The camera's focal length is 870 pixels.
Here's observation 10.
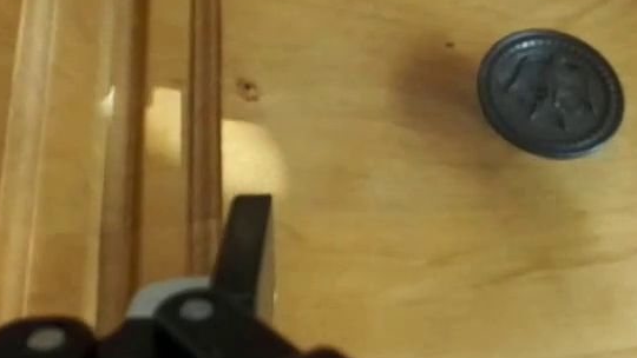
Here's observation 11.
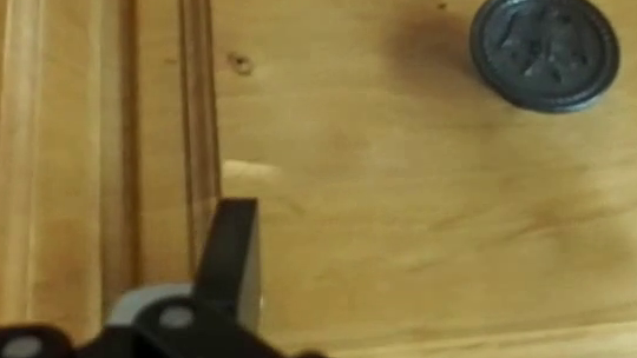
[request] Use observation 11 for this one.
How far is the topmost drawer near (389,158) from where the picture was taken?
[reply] Relative to the camera, the topmost drawer near (389,158) sits at a depth of 7.3 inches.
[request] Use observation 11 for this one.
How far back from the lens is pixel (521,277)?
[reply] Judging by eye, pixel (521,277) is 7.0 inches from the camera.
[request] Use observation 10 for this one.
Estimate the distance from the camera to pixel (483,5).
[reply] Pixel (483,5) sits 8.2 inches from the camera.
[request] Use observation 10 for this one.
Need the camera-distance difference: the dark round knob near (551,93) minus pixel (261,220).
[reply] Measured from the camera, the dark round knob near (551,93) sits behind pixel (261,220) by 1.3 inches.
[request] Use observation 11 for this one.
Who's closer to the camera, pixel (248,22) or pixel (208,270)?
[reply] Of pixel (248,22) and pixel (208,270), the camera is closer to pixel (208,270).
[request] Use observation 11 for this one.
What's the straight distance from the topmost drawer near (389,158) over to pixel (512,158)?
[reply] From the topmost drawer near (389,158) to pixel (512,158) it is 1.1 inches.
